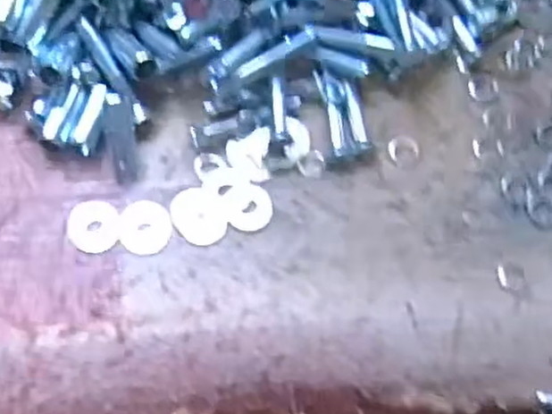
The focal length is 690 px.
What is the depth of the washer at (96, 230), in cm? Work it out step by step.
Endpoints: (92, 200), (92, 253)
Actual span ≈ 2.5 cm
Span in the image = 253 - 200 = 53 px
Depth = focal length × actual span / span in the image = 690 × 2.5 / 53 = 32.5 cm
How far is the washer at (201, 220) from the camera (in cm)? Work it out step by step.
Endpoints: (198, 187), (198, 245)
Actual span ≈ 2.7 cm
Span in the image = 245 - 187 = 58 px
Depth = focal length × actual span / span in the image = 690 × 2.7 / 58 = 32.1 cm
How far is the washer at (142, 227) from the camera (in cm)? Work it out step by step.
Endpoints: (145, 200), (145, 255)
Actual span ≈ 2.5 cm
Span in the image = 255 - 200 = 55 px
Depth = focal length × actual span / span in the image = 690 × 2.5 / 55 = 31.4 cm
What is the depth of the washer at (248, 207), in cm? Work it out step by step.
Endpoints: (248, 183), (248, 232)
Actual span ≈ 2.3 cm
Span in the image = 232 - 183 = 49 px
Depth = focal length × actual span / span in the image = 690 × 2.3 / 49 = 32.4 cm
